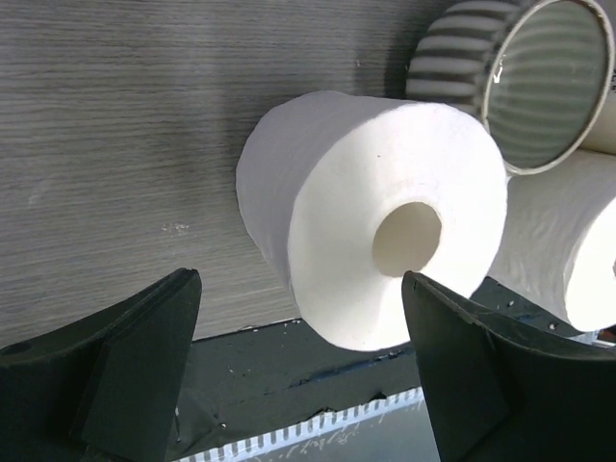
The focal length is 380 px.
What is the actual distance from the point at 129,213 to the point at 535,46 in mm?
231

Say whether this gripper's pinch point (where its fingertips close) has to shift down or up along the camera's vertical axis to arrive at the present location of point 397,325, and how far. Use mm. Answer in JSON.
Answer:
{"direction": "down", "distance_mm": 24}

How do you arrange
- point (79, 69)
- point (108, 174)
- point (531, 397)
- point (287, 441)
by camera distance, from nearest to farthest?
1. point (531, 397)
2. point (79, 69)
3. point (108, 174)
4. point (287, 441)

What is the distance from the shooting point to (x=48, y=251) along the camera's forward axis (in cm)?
20.2

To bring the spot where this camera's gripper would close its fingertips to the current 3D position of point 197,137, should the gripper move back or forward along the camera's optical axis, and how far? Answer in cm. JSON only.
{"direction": "forward", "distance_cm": 5.9}

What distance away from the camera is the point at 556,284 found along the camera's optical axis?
21.8 cm

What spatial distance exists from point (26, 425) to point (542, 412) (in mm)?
84

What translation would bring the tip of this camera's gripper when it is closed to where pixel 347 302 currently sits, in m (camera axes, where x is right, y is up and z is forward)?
(0.019, -0.010, 0.006)

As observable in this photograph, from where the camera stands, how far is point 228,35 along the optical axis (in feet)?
0.64

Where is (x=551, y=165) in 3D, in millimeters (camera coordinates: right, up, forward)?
(132, 37, 205)

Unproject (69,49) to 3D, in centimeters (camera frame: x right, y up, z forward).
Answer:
(-11.2, 8.6, 17.4)

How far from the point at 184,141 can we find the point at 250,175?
4.7 centimetres

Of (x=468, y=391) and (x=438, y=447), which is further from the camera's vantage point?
(x=438, y=447)

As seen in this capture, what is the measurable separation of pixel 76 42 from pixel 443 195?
180 millimetres

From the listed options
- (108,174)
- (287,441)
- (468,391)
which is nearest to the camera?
(468,391)

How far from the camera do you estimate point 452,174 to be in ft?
0.50

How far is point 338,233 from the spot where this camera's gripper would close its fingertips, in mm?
24

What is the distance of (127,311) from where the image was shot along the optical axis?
99 mm

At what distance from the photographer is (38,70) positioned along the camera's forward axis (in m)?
0.17

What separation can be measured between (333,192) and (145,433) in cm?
9.3

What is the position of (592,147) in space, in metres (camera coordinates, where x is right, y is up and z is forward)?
(0.186, 0.056, 0.245)

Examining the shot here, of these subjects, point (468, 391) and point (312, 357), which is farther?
point (312, 357)

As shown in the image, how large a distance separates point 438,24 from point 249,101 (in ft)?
0.36

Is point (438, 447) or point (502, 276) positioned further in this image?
point (502, 276)

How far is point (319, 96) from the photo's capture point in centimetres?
19.8

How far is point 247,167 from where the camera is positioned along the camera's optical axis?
199 millimetres

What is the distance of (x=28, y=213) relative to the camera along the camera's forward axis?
0.19m
